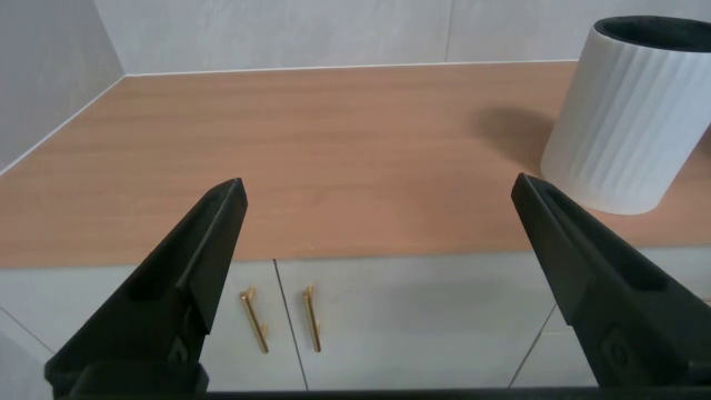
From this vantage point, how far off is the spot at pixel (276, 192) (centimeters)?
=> 46.3cm
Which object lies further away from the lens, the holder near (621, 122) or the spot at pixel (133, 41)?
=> The spot at pixel (133, 41)
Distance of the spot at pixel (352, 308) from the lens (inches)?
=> 19.0in
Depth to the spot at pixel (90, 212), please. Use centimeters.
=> 44.2cm
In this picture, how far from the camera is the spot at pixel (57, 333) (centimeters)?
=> 51.7cm
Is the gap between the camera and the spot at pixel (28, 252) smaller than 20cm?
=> No
